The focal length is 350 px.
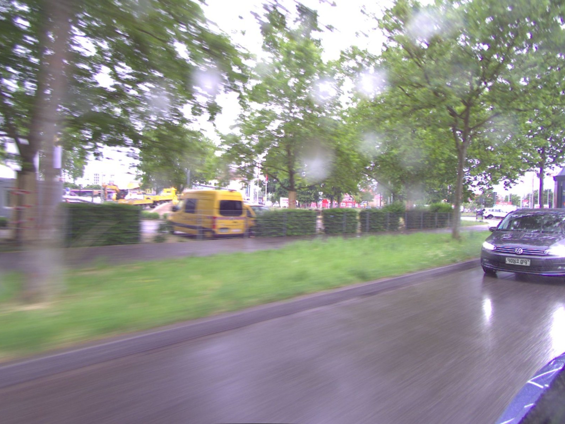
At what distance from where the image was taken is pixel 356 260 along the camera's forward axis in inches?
324

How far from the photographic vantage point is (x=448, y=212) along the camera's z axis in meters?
32.2

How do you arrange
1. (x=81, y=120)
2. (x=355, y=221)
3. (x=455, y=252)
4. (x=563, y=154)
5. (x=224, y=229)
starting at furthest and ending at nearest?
(x=563, y=154) → (x=355, y=221) → (x=224, y=229) → (x=81, y=120) → (x=455, y=252)

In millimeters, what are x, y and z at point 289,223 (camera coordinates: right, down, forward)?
(344, 565, 18357)

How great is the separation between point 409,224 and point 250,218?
1596 centimetres

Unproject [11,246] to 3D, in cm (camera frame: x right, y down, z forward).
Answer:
(-984, 120, 1206)

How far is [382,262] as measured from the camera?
809cm

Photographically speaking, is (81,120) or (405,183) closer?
(81,120)

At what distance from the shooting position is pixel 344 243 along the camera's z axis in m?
12.9

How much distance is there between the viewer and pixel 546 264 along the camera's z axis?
313 inches

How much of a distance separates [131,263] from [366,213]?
58.2 feet

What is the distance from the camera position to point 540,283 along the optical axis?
310 inches

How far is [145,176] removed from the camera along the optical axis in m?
18.0

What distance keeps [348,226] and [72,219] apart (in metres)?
15.4

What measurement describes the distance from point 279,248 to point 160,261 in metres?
4.38

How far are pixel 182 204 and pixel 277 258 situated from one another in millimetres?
10900

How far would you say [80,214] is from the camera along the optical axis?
37.8 ft

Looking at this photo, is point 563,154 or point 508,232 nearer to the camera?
point 508,232

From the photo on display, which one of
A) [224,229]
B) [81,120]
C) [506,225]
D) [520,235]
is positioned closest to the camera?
[520,235]

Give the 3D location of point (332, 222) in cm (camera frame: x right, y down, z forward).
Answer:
(291, 61, 2115)

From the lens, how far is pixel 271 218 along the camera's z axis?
17.6m

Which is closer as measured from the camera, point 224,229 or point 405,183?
point 224,229

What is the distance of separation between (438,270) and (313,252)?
3496 millimetres
